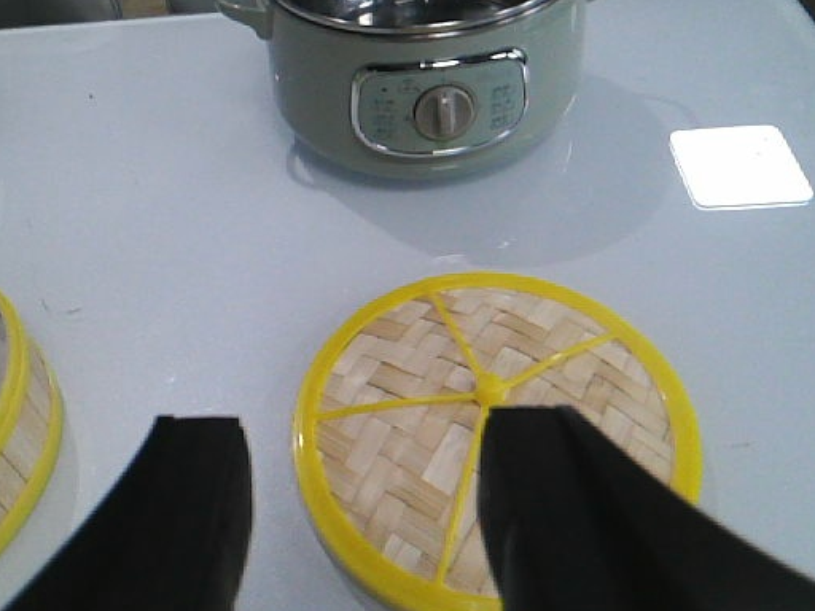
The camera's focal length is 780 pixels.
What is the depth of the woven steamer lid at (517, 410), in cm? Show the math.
Physical span: about 22.2 cm
Edges: (326, 548), (633, 328)
Apparent span = sqrt((633 - 326)^2 + (548 - 328)^2) = 378 px
Depth = focal length * physical span / apparent span = 780 * 22.2 / 378 = 45.8 cm
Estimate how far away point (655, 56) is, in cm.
69.8
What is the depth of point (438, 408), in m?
0.428
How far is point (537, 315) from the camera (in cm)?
47.7
